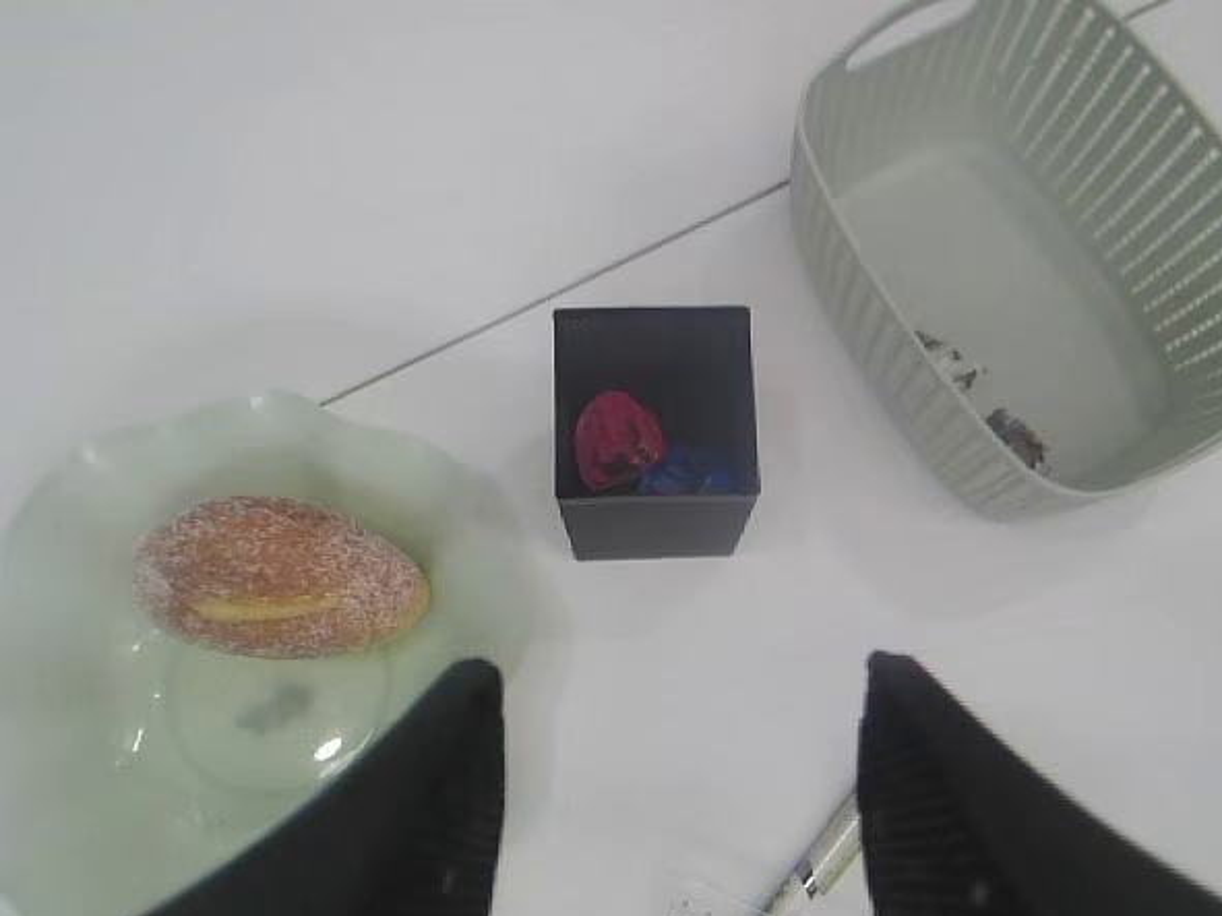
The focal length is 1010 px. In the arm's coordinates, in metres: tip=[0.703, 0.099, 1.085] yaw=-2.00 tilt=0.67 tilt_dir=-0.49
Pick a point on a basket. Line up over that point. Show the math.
Basket: at (1041, 249)
Spot straight below the gripper: (635, 763)
Gap right in the image ≈ 0.192 m
Gap up in the image ≈ 0.240 m
Image right, in the arm's axes = (cos(yaw), sin(yaw)) = (cos(-2.00), sin(-2.00)) = (-0.416, -0.909)
Image up, in the arm's axes = (-sin(yaw), cos(yaw)) = (0.909, -0.416)
Move = gap right · image right + gap up · image up = 0.192 · (-0.416, -0.909) + 0.240 · (0.909, -0.416) = (0.138, -0.274) m
New position = tip + move = (0.703, 0.099) + (0.138, -0.274) = (0.841, -0.175) m
Distance to move = √(0.138² + (-0.274)²) = 0.307 m
Already lined up (within 0.02 m)? 0.307 ≥ 0.02, so no
